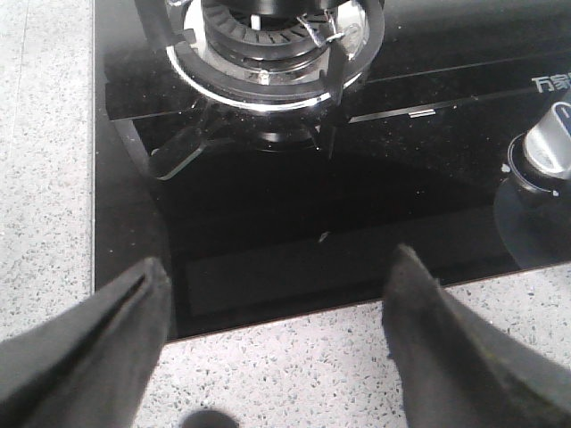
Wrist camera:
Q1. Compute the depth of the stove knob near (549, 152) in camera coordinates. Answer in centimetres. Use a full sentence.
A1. Looking through the camera, the stove knob near (549, 152) is about 29 centimetres away.

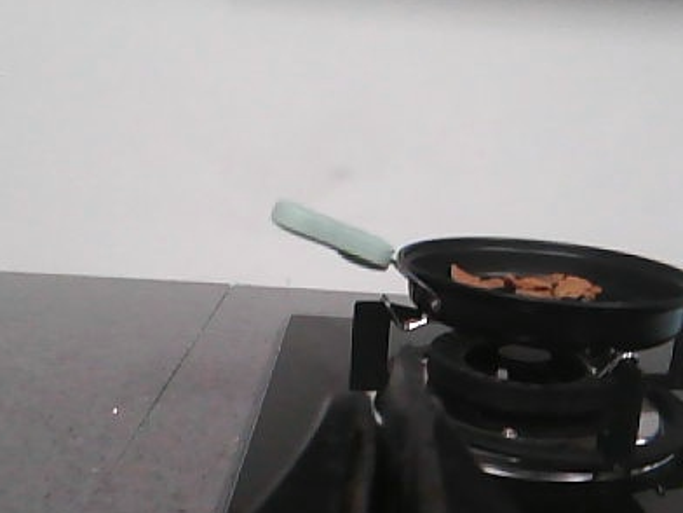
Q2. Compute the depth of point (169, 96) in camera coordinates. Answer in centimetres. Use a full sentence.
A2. Looking through the camera, point (169, 96) is about 72 centimetres away.

